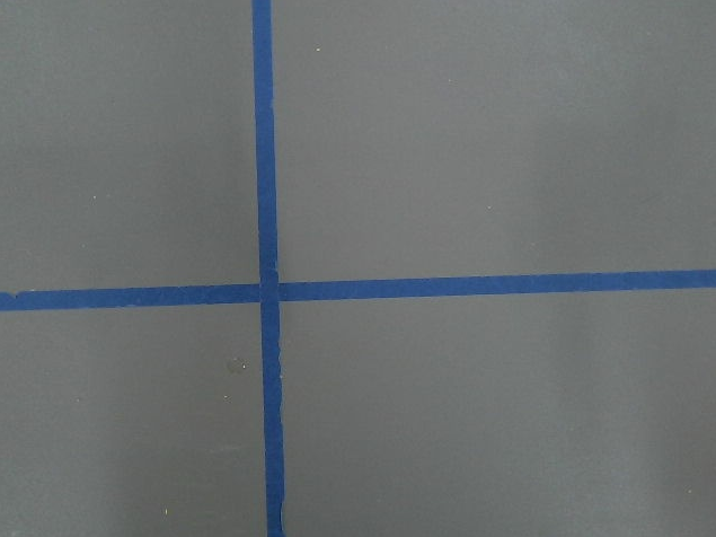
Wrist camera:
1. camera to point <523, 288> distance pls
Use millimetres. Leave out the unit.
286
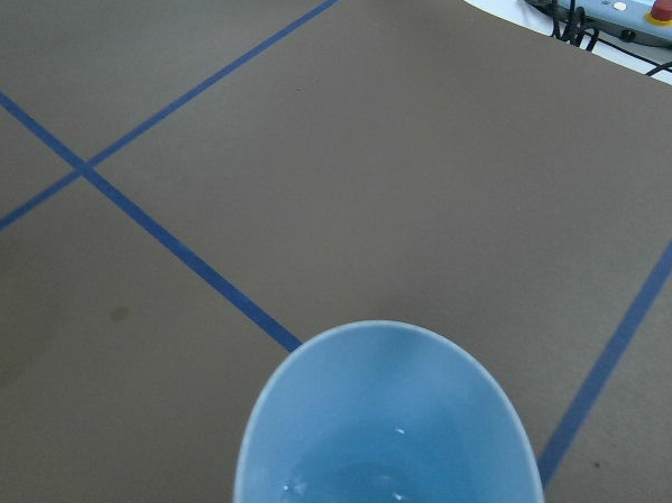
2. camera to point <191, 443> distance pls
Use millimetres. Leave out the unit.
303
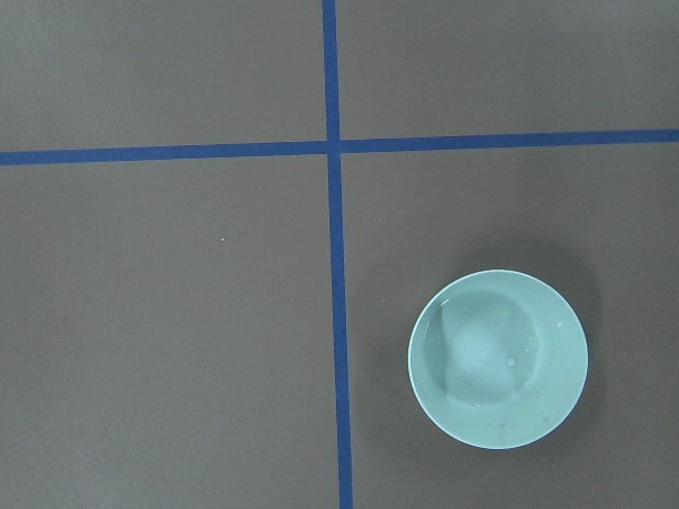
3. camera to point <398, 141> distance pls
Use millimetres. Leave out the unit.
393
